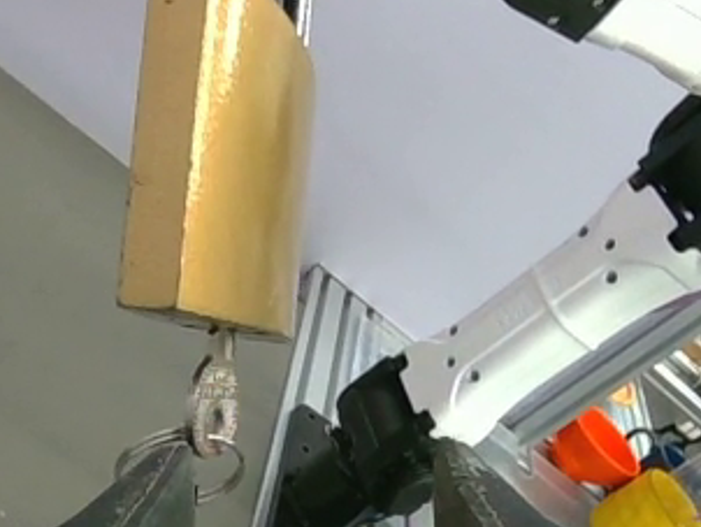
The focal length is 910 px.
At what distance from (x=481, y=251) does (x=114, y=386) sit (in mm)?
429

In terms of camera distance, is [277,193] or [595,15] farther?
[595,15]

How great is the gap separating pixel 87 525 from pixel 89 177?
27.61 inches

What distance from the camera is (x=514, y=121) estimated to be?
84.0cm

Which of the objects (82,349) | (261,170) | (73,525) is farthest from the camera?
(82,349)

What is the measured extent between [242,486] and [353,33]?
15.63 inches

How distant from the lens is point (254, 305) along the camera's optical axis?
0.14 metres

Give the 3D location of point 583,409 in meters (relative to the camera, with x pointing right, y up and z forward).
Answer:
(0.246, -0.156, 0.962)

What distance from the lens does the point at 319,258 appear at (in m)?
0.93

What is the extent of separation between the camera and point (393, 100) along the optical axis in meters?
0.83

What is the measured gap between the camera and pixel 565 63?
80.6 cm

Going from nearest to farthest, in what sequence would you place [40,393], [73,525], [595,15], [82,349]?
[73,525], [595,15], [40,393], [82,349]

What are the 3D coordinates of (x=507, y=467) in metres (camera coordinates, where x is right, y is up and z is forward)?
(0.161, -0.211, 0.930)

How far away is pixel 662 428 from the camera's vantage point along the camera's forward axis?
1.37 meters

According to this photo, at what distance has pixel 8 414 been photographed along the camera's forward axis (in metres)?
0.55

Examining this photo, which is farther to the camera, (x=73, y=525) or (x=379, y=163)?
(x=379, y=163)

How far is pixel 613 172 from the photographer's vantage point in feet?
2.83

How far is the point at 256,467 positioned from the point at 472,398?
0.20m

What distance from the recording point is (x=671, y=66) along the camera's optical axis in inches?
15.39

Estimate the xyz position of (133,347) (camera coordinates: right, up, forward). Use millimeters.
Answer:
(-162, -63, 668)

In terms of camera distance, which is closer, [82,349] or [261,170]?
[261,170]

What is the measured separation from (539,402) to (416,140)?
0.32 m
